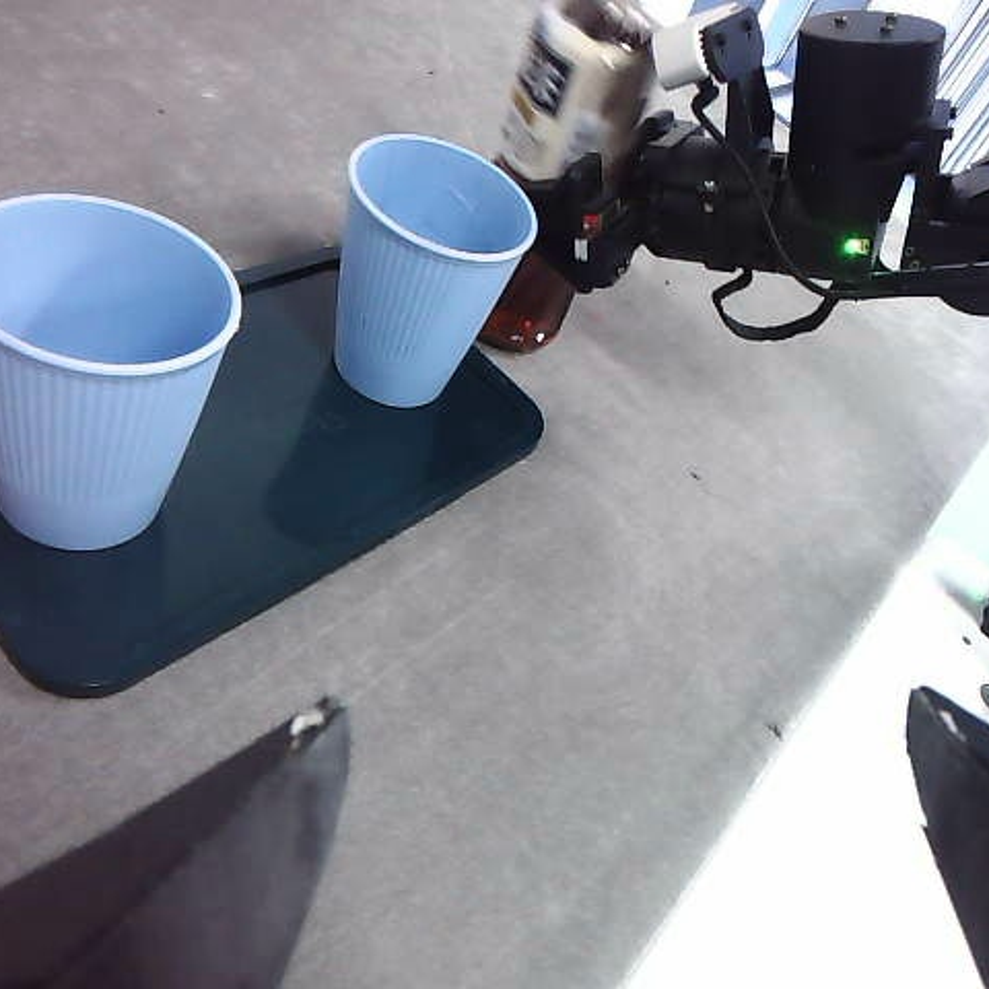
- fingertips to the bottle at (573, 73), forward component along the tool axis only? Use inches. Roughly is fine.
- 14 in
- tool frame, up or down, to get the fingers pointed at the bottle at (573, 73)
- up
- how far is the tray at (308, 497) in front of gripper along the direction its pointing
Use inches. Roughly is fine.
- 11 in
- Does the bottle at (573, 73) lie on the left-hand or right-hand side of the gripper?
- left
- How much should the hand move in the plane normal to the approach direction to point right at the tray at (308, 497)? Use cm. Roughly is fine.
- 14 cm left; 7 cm down
